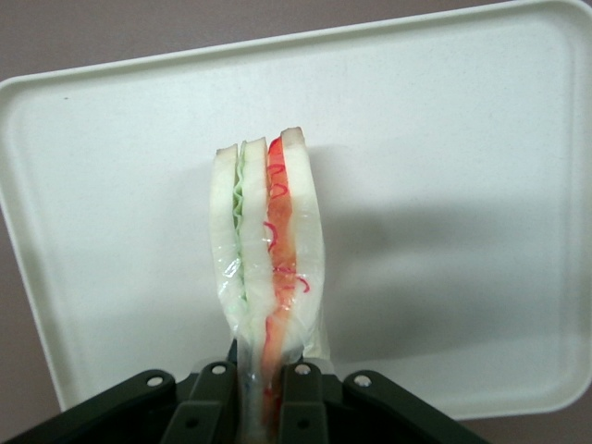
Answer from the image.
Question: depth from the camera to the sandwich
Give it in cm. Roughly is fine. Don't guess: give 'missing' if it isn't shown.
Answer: 14 cm.

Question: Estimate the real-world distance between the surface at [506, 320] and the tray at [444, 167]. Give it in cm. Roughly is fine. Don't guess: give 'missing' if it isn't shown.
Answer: 12 cm.

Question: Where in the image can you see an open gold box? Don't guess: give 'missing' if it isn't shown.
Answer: missing

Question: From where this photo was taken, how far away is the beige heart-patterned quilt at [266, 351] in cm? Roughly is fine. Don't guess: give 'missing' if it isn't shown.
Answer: missing

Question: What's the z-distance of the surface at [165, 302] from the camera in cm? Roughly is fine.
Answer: 25 cm.

